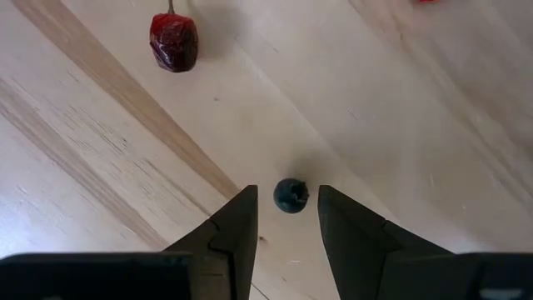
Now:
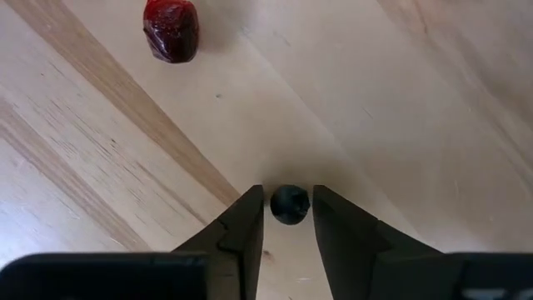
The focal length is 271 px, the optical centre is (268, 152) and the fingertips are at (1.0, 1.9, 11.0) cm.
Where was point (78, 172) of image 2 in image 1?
[95, 168]
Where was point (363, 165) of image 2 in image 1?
[348, 159]
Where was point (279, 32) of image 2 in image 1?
[269, 42]
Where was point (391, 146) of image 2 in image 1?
[373, 142]
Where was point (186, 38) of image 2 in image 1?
[187, 51]
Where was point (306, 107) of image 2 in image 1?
[295, 108]
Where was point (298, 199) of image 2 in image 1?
[296, 190]
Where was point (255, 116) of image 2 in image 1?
[249, 117]
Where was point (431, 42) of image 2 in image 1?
[408, 48]
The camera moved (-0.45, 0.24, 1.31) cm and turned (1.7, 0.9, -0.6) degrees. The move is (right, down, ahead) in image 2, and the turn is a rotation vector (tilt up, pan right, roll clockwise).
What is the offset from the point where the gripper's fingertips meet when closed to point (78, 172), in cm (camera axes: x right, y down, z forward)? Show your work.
Same point in image 1: (95, 168)
Lens distortion: small
With the camera's turn undone = (95, 168) rotated by (-1.7, -0.9, 0.6) degrees = (88, 174)
Disparity in x = 88 - 78 = 10 px
Pixels from centre = 88 - 268 = -180 px
Depth = (focal length × move right - pixels from centre × move ahead) / disparity = (271 × (-0.45) - (-180) × 1.31) / 10 = (-121.95 - (-235.8)) / 10 = 113.85 / 10 = 11.4 cm
Right of the camera = (x - centre x) × depth / focal length = (78 - 268) × 11.4 / 271 = -8.0 cm
Down from the camera = (y - centre y) × depth / focal length = (172 - 152) × 11.4 / 271 = 0.8 cm
Offset = (right, down, depth) - fingertips = (-8.0, 0.8, 11.4) - (1.0, 1.9, 11.0) = (-9.0, -1.1, 0.4) cm
Between the fingers? no
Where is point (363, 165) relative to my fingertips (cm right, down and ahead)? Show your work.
Same point in image 1: (348, 159)
Lens distortion: small
With the camera's turn undone = (348, 159) rotated by (-1.7, -0.9, 0.6) degrees = (343, 168)
Disparity in x = 343 - 363 = -20 px
Pixels from centre = 343 - 268 = 75 px
Depth = (focal length × move right - pixels from centre × move ahead) / disparity = (271 × (-0.45) - 75 × 1.31) / (-20) = (-121.95 - 98.25) / (-20) = -220.2 / (-20) = 11.0 cm
Right of the camera = (x - centre x) × depth / focal length = (363 - 268) × 11.0 / 271 = 3.9 cm
Down from the camera = (y - centre y) × depth / focal length = (165 - 152) × 11.0 / 271 = 0.5 cm
Offset = (right, down, depth) - fingertips = (3.9, 0.5, 11.0) - (1.0, 1.9, 11.0) = (2.9, -1.4, 0.0) cm
Between the fingers? maybe
